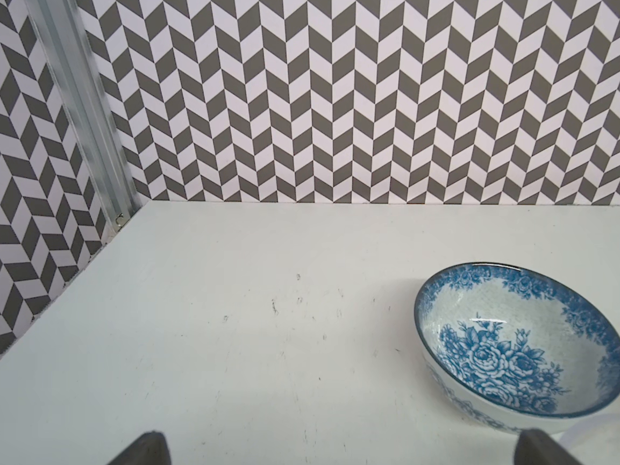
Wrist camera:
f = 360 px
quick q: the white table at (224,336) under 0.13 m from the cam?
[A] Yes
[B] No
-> [B]
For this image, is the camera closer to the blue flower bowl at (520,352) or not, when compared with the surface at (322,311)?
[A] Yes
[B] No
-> [A]
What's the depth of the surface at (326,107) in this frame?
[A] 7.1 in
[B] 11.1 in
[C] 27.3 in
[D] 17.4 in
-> [D]
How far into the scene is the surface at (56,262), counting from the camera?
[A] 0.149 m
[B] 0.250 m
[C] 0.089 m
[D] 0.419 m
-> [D]
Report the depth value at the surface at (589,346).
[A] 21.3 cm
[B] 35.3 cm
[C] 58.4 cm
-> [A]
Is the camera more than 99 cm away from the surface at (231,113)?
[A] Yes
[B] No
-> [B]
